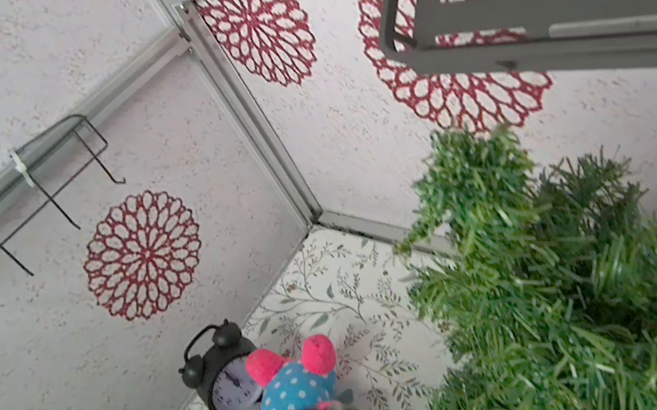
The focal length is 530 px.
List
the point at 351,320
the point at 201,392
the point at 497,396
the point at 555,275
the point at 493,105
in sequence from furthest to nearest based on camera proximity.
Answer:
the point at 351,320, the point at 201,392, the point at 493,105, the point at 497,396, the point at 555,275

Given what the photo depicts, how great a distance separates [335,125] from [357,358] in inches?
11.38

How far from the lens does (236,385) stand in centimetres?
69.8

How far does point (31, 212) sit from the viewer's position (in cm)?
63.2

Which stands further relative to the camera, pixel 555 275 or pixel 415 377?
pixel 415 377

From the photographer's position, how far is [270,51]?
0.702 meters

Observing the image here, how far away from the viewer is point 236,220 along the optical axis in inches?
34.31

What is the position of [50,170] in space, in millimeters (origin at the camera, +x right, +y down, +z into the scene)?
(-333, -42, 637)

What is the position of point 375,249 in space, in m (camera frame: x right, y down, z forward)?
(0.070, 0.057, 0.800)

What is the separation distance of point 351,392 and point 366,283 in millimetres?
149

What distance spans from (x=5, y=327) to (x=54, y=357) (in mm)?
74

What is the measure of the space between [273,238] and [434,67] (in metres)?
0.576

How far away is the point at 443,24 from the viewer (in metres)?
0.401

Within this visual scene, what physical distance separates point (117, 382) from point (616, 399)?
0.679 meters

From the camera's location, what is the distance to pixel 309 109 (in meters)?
0.751

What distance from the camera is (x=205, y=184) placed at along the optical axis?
82.0cm

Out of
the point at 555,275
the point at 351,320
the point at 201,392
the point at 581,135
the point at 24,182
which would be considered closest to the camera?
the point at 555,275

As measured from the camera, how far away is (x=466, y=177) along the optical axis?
0.225m

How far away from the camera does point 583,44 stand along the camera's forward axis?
1.034ft

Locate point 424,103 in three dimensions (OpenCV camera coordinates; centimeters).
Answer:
(11.1, -11.2, 60.6)

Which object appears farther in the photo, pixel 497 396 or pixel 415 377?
pixel 415 377

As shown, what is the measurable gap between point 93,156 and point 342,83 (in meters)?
0.320
